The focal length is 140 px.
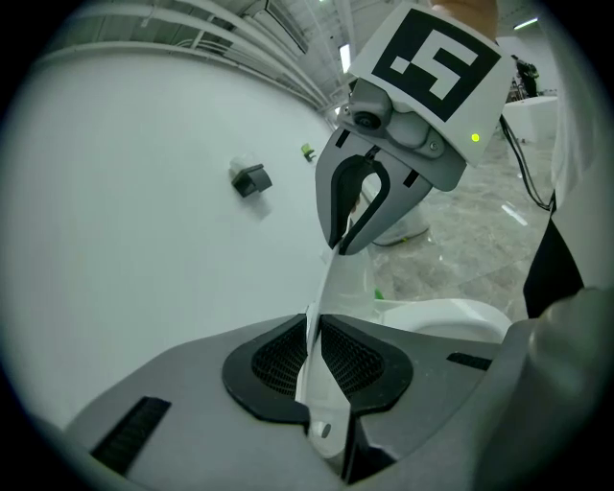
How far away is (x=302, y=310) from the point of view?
0.759 m

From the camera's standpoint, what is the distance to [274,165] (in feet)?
3.334

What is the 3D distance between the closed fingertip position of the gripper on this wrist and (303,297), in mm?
742

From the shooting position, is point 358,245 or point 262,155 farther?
point 262,155

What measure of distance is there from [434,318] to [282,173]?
122.2 centimetres

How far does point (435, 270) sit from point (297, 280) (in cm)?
92.1

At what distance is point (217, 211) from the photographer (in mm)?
556

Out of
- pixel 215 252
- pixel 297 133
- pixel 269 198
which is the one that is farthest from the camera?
pixel 297 133

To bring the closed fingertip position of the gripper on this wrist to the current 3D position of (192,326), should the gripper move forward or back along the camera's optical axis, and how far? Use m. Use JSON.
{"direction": "forward", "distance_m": 0.238}

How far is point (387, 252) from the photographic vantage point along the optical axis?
123.8 cm

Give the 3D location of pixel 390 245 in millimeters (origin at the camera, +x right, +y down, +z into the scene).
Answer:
(750, 22, 1265)

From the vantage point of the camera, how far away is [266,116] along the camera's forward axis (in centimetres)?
116.7

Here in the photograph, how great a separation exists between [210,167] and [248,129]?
1.936ft

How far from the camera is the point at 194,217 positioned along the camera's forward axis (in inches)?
18.42

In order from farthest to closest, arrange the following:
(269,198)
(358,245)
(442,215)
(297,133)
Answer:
(297,133)
(442,215)
(269,198)
(358,245)

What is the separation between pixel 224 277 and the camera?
0.498 meters

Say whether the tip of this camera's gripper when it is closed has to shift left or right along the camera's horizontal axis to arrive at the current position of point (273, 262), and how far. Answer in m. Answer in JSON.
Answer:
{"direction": "left", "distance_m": 0.197}

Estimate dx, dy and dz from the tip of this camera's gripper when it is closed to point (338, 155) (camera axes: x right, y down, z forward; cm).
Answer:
(1.6, -13.1, 0.6)

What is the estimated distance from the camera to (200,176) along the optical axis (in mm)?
521

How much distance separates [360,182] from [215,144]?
883 mm

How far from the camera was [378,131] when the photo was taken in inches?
3.20

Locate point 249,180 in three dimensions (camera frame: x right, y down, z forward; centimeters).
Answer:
(-30.0, -31.0, 65.1)

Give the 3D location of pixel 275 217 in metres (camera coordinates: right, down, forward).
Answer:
(-0.210, -0.159, 0.846)

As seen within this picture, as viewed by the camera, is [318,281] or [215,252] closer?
[215,252]

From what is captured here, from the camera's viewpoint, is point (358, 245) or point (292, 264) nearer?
point (358, 245)

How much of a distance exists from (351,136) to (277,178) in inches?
39.51

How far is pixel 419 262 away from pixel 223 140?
1551mm
